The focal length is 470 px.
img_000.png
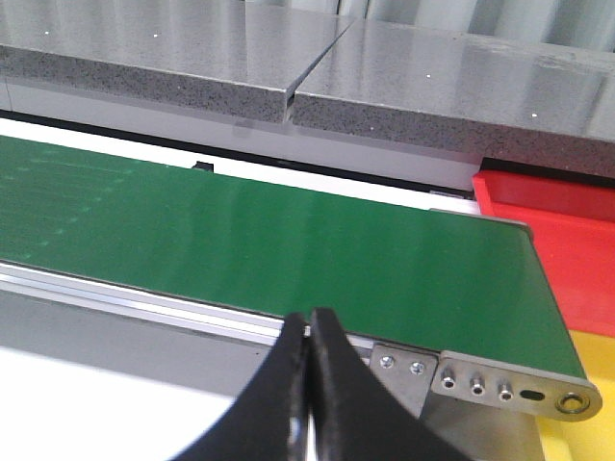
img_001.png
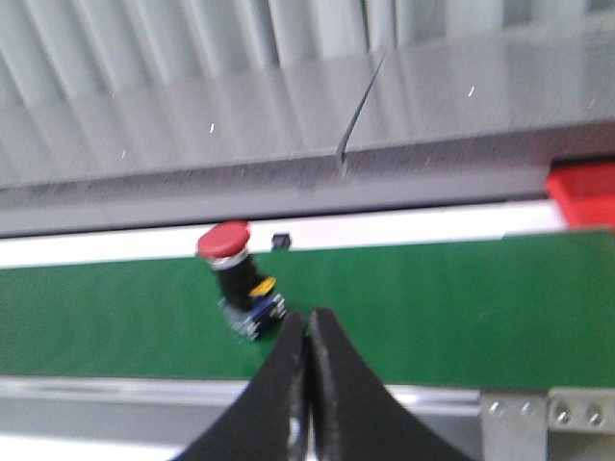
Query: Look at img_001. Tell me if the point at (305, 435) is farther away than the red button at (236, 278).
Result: No.
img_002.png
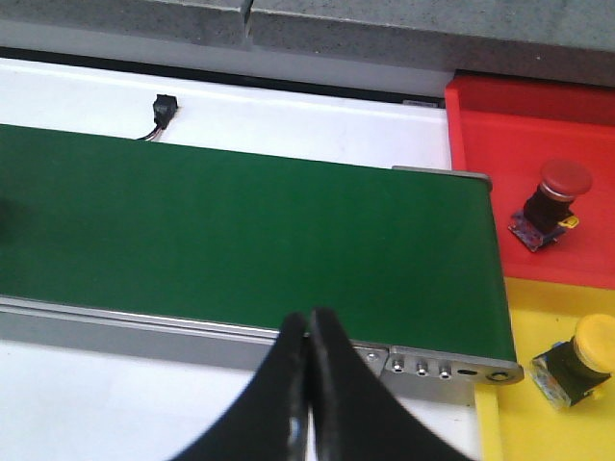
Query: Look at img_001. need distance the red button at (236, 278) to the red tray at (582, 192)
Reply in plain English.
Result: About 40.4 cm.
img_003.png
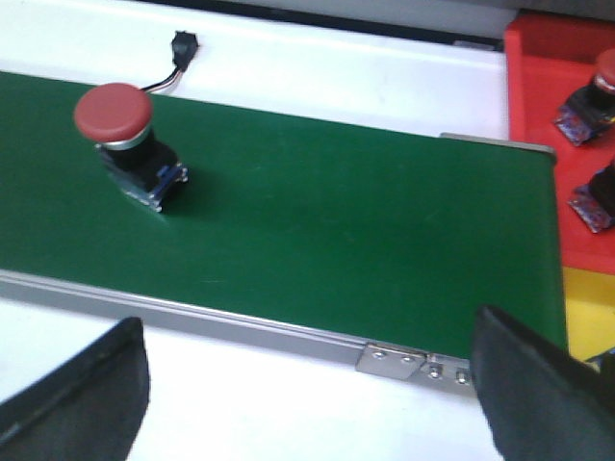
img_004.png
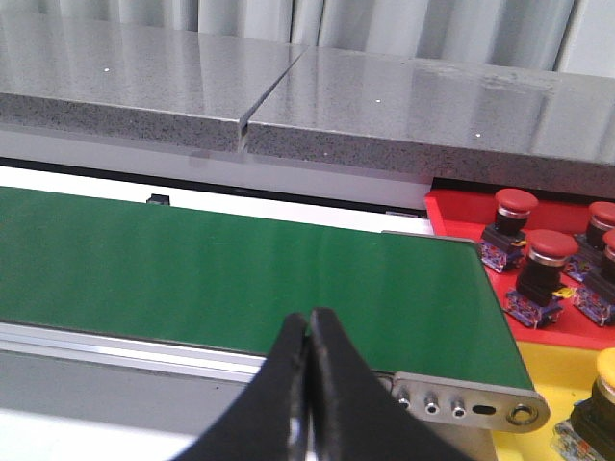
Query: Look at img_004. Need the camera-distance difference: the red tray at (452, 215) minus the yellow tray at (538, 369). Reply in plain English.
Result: Just about 20.9 cm.
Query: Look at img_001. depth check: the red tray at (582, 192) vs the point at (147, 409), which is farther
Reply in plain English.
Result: The red tray at (582, 192), I'd say.
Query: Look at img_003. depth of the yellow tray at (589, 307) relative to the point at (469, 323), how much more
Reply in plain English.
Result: Something like 7.5 cm.
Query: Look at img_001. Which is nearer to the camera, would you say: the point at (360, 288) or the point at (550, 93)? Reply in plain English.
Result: The point at (360, 288), it seems.
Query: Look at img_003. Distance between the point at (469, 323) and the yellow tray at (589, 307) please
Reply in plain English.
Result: Somewhere around 13.3 cm.
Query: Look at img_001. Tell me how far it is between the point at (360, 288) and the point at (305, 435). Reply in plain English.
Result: Just about 27.6 cm.
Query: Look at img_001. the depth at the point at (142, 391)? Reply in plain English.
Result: That's 32.4 cm.
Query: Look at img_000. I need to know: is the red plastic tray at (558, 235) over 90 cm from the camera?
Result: No.
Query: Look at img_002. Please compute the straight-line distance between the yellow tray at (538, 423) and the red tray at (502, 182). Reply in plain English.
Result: About 22.7 cm, straight-line.
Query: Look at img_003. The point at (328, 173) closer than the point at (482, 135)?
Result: Yes.
